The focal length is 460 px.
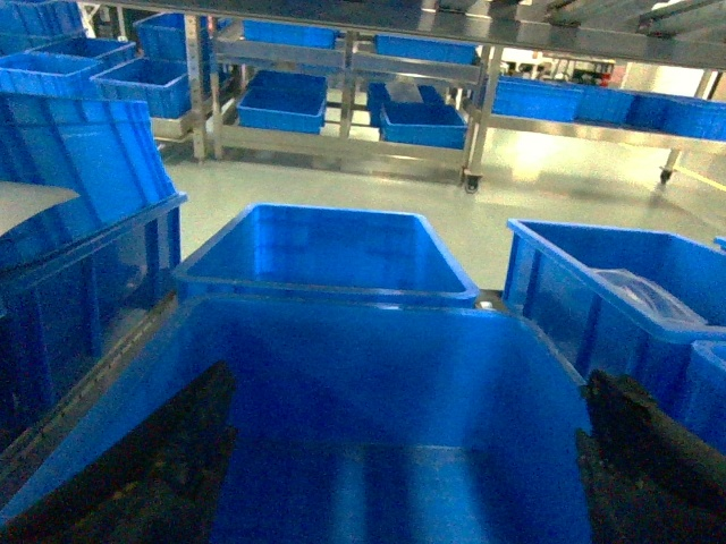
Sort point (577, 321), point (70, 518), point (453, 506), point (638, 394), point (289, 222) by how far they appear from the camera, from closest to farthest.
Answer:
point (70, 518), point (638, 394), point (453, 506), point (577, 321), point (289, 222)

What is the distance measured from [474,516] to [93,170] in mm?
587

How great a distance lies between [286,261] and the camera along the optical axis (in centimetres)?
86.9

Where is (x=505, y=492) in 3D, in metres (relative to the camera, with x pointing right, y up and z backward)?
(0.123, -0.195, -0.427)

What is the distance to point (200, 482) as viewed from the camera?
7.9 cm

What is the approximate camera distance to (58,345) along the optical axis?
484mm

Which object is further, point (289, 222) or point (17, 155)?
point (289, 222)

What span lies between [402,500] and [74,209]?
0.470 metres

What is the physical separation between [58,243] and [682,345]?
0.632 m

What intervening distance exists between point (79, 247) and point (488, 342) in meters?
0.446

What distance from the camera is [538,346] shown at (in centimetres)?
38.7

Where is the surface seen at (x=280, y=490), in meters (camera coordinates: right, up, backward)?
(-0.085, -0.188, -0.415)

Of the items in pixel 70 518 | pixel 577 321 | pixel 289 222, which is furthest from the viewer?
pixel 289 222

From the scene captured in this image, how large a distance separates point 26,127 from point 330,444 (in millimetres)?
455

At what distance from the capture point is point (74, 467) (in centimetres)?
22.6

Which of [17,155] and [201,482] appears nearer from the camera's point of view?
[201,482]

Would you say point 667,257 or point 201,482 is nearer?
point 201,482

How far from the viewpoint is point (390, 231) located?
2.799 ft

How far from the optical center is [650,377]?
1.512ft

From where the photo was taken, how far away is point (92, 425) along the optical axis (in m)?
0.250

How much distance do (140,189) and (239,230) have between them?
15.4 centimetres

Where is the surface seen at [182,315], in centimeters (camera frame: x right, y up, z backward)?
(-16.3, -2.7, -38.9)

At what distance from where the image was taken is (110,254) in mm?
590
